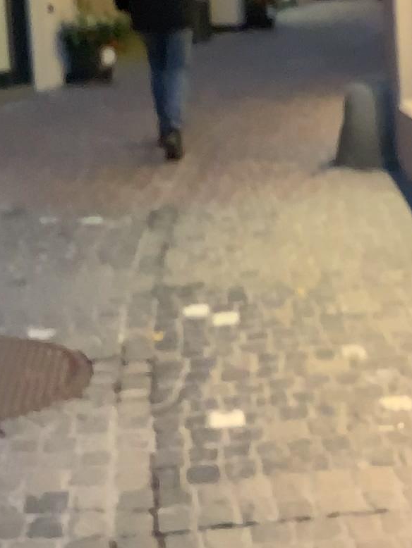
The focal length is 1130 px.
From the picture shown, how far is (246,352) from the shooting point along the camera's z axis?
144 inches

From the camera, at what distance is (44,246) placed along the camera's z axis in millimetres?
4868

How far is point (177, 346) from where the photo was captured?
3743 mm

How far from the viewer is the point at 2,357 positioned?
3.69 metres
